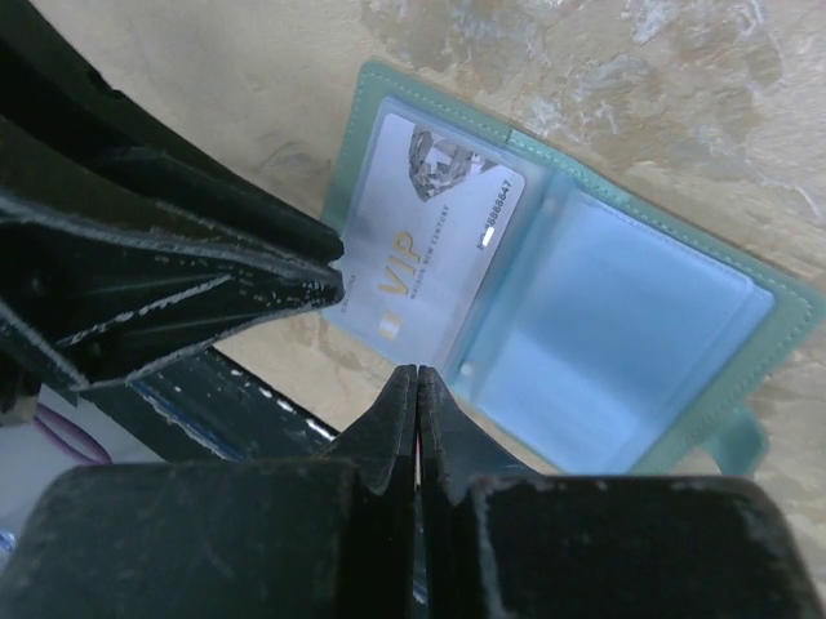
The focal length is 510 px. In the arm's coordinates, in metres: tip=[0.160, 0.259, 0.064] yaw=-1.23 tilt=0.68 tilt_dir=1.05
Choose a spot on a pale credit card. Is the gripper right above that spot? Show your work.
Pale credit card: at (431, 209)
Spot straight below the gripper: (473, 328)
Gap right in the image ≈ -0.018 m
Gap up in the image ≈ 0.041 m
Image right, in the arm's axes = (cos(yaw), sin(yaw)) = (cos(-1.23), sin(-1.23)) = (0.334, -0.942)
Image up, in the arm's axes = (-sin(yaw), cos(yaw)) = (0.942, 0.334)
Move = gap right * image right + gap up * image up = -0.018 * (0.334, -0.942) + 0.041 * (0.942, 0.334) = (0.033, 0.031) m
Target = tip + move = (0.160, 0.259) + (0.033, 0.031) = (0.193, 0.290) m
Length of the move = sqrt(0.033^2 + 0.031^2) = 0.045 m
Lined up (within 0.02 m)? 0.045 >= 0.02, so no
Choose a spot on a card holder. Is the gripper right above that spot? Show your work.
Card holder: at (614, 338)
Spot straight below the gripper: (473, 328)
Gap right in the image ≈ 0.048 m
Gap up in the image ≈ 0.005 m
Image right, in the arm's axes = (cos(yaw), sin(yaw)) = (cos(-1.23), sin(-1.23)) = (0.334, -0.942)
Image up, in the arm's axes = (-sin(yaw), cos(yaw)) = (0.942, 0.334)
Move = gap right * image right + gap up * image up = 0.048 * (0.334, -0.942) + 0.005 * (0.942, 0.334) = (0.021, -0.044) m
Target = tip + move = (0.160, 0.259) + (0.021, -0.044) = (0.181, 0.215) m
Length of the move = sqrt(0.021^2 + (-0.044)^2) = 0.049 m
Lined up (within 0.02 m)? 0.049 >= 0.02, so no
